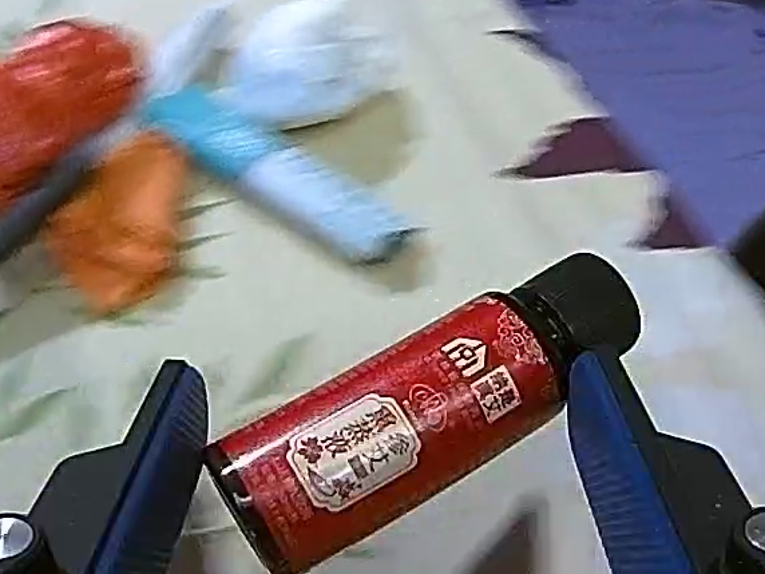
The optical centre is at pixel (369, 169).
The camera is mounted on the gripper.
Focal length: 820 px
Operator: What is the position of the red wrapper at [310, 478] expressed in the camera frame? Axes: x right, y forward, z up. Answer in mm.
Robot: -10, 104, -41
